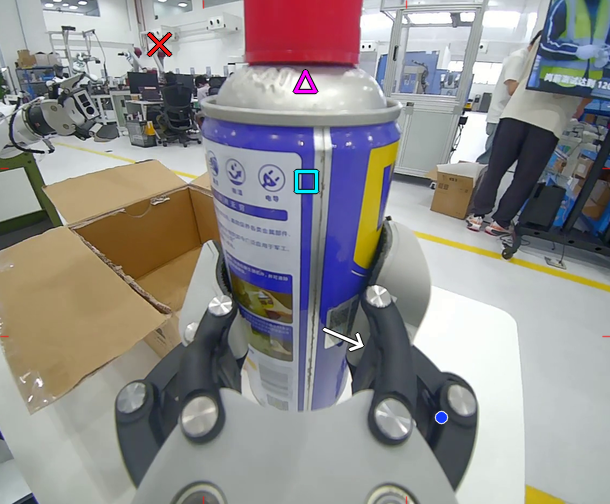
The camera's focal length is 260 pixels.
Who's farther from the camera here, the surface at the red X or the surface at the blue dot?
surface at the red X
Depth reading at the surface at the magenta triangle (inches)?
2.4
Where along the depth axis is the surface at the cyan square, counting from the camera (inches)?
2.6
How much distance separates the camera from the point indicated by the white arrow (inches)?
3.5
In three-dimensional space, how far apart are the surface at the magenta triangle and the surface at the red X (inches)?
296.2
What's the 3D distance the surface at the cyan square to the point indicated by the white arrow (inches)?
2.3
